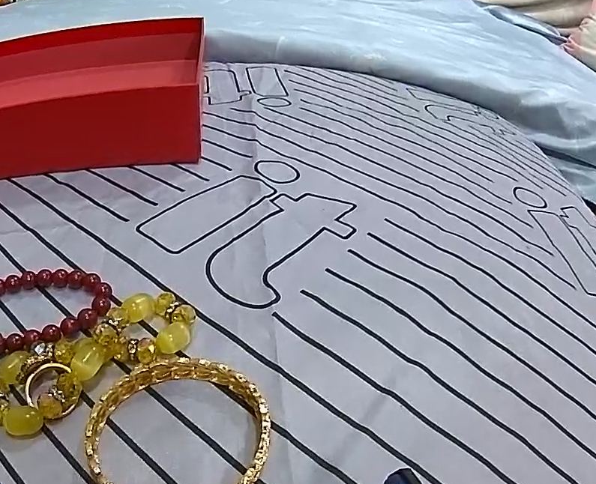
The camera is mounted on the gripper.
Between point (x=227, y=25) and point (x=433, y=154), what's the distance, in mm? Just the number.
278
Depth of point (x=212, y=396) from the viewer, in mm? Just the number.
148
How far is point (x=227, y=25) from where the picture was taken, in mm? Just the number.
467
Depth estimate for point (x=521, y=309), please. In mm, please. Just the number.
203
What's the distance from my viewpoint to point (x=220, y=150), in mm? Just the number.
286
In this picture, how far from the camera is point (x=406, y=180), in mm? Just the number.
283
